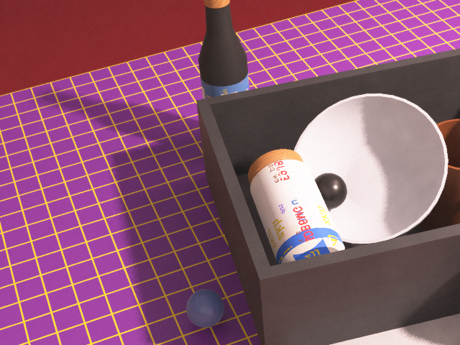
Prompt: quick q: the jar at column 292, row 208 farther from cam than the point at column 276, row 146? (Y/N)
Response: N

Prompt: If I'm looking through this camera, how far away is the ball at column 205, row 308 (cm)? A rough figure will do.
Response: Around 84cm

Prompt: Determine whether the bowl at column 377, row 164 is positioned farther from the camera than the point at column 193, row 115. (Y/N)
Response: N

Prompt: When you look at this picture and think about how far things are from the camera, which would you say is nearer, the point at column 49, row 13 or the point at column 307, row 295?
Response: The point at column 307, row 295

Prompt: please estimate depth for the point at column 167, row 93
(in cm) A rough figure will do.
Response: Around 121cm

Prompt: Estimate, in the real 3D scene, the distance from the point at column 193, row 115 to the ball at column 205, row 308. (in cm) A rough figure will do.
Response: Around 39cm

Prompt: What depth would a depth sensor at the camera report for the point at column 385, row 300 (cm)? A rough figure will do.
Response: Around 81cm

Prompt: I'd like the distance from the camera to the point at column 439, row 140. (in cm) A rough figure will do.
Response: Around 85cm

